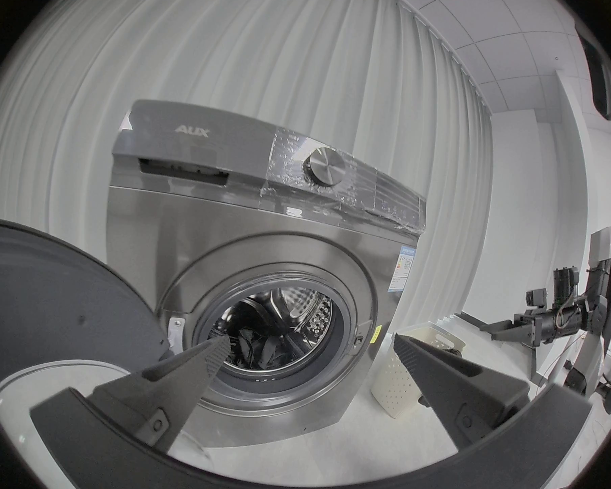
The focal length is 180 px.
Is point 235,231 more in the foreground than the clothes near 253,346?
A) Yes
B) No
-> A
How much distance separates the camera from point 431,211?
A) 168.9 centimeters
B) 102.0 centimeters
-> B
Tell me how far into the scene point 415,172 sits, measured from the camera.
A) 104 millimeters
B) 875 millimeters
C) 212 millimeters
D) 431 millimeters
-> B
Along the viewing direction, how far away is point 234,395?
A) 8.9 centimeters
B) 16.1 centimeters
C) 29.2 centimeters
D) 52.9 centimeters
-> C
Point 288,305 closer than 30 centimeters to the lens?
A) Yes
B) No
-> B
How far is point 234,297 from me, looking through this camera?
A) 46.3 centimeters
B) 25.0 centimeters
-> B
